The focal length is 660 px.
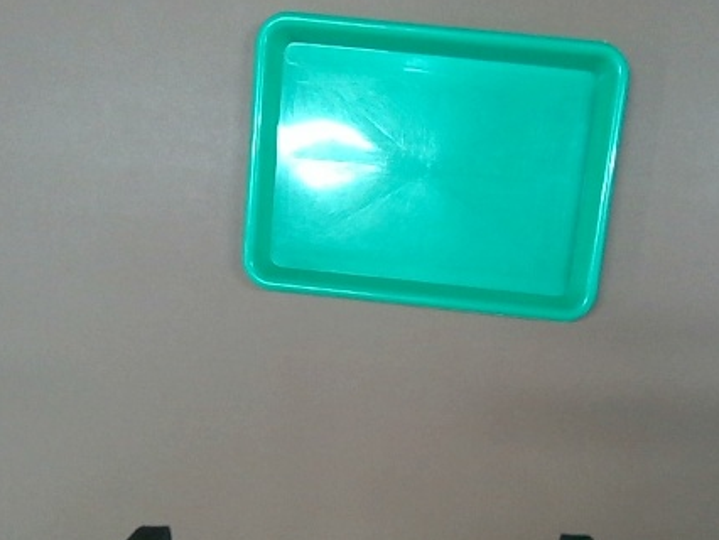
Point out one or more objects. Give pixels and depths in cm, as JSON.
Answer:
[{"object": "green tray", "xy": [436, 166], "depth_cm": 63.4}]

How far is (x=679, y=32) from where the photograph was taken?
598mm

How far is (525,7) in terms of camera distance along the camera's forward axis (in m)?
0.612

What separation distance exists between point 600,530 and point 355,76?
0.521 m

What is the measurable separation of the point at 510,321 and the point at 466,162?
16.0 centimetres

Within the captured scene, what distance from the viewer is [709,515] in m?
0.635

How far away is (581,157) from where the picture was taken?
617 mm

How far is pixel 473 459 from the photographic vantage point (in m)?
0.657

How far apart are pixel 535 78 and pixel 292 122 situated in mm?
233

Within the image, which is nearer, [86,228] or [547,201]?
[547,201]

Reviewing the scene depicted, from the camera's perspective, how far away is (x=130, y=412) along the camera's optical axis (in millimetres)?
693

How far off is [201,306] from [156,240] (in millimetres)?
79

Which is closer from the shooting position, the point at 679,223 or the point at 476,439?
the point at 679,223

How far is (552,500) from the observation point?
2.138 ft

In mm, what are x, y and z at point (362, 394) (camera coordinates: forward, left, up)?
(663, -3, -127)

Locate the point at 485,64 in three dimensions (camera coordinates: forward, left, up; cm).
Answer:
(62.0, -11.8, 19.0)

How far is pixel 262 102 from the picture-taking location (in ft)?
2.067
